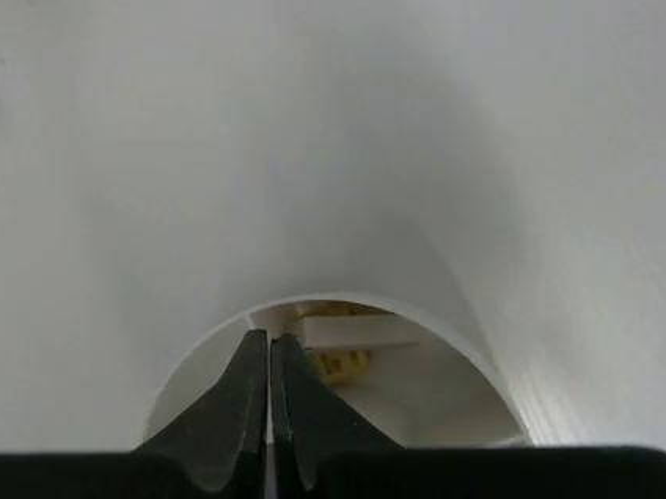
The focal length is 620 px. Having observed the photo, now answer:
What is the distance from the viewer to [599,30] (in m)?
0.295

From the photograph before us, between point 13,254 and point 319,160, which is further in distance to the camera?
point 13,254

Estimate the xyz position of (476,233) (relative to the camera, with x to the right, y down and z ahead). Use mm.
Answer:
(68, -8, 301)

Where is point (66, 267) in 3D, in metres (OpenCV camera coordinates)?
(-0.152, 0.010, 0.341)

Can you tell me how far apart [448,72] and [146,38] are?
0.166 m

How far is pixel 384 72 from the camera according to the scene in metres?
0.312

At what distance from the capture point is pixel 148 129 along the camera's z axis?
335 mm

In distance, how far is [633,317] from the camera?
28.6cm

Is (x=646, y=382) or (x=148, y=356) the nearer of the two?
(x=646, y=382)

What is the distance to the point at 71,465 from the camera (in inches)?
1.28

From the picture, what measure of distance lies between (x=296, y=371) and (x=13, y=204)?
0.989 feet

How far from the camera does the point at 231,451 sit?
7.8 cm

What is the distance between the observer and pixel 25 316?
13.58 inches

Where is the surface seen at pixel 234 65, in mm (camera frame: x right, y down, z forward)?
(-53, -98, 328)

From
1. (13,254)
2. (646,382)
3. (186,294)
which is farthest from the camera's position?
(13,254)

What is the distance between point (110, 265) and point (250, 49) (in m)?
0.141

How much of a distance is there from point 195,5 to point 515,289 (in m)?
0.224

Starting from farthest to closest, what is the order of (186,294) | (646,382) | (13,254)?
1. (13,254)
2. (186,294)
3. (646,382)

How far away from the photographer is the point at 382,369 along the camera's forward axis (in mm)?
277

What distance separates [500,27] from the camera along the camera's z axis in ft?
0.994

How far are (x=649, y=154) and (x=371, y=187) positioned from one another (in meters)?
0.125
